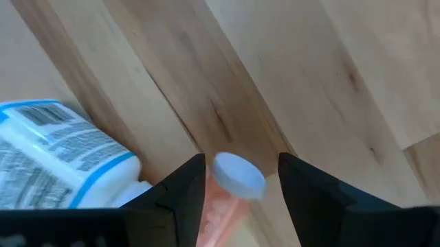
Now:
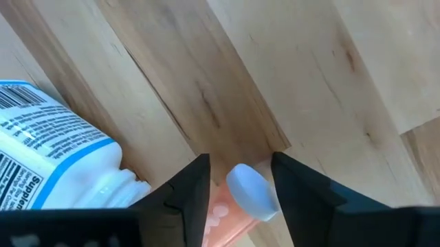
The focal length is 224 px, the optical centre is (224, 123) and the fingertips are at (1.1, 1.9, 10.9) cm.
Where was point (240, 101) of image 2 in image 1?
[250, 115]
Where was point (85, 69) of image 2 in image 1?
[108, 87]
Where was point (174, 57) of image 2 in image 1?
[190, 76]
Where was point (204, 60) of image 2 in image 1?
[216, 79]
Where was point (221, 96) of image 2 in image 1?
[232, 111]
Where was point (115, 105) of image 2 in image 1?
[133, 118]
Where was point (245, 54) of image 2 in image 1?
[255, 73]
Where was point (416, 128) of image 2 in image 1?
[417, 143]
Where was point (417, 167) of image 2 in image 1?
[419, 178]
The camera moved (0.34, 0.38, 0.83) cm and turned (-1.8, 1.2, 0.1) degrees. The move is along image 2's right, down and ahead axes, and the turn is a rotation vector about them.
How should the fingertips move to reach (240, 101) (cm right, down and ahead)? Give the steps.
Match in image 1: (250, 115)
Lens distortion: small
Corrected for the turn = (250, 115) rotated by (1.8, -1.2, -0.1) degrees = (245, 108)
Disparity in y = 108 - 101 = 7 px, too small to triangulate
Estimated depth ≈ 10.8 cm
Right of the camera = (x - centre x) × depth / focal length = (240 - 224) × 10.8 / 224 = 0.8 cm
Down from the camera = (y - centre y) × depth / focal length = (101 - 123) × 10.8 / 224 = -1.1 cm
Offset = (right, down, depth) - fingertips = (0.8, -1.1, 10.8) - (1.1, 1.9, 10.9) = (-0.3, -3.0, -0.1) cm
Would closing now pinch that exact spot? no
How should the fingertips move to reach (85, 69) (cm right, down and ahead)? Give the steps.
Match in image 1: (108, 87)
Lens distortion: small
Corrected for the turn = (108, 87) rotated by (1.8, -1.2, -0.1) degrees = (101, 80)
Disparity in x = 101 - 85 = 16 px
Pixels from centre = 101 - 224 = -123 px
Depth = (focal length × move right - pixels from centre × move ahead) / disparity = (224 × 0.34 - (-123) × 0.83) / 16 = (76.16 - (-102.09)) / 16 = 178.25 / 16 = 11.1 cm
Right of the camera = (x - centre x) × depth / focal length = (85 - 224) × 11.1 / 224 = -6.9 cm
Down from the camera = (y - centre y) × depth / focal length = (69 - 123) × 11.1 / 224 = -2.7 cm
Offset = (right, down, depth) - fingertips = (-6.9, -2.7, 11.1) - (1.1, 1.9, 10.9) = (-8.0, -4.6, 0.2) cm
Would closing now pinch that exact spot? no
